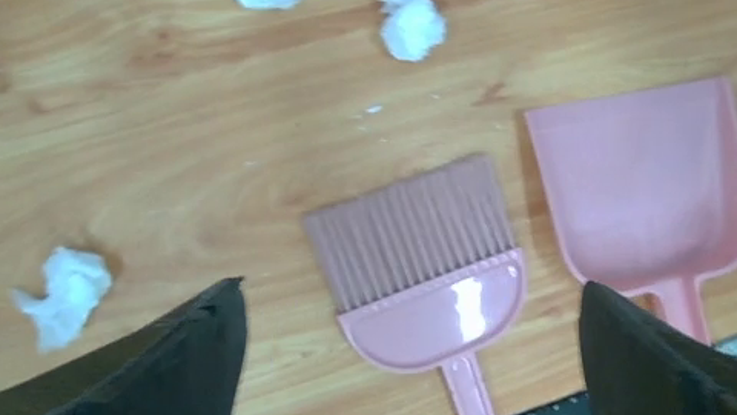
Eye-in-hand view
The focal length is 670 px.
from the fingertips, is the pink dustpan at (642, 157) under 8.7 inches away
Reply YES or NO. NO
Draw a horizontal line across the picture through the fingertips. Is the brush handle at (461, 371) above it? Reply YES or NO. NO
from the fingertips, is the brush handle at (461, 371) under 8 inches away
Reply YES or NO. NO
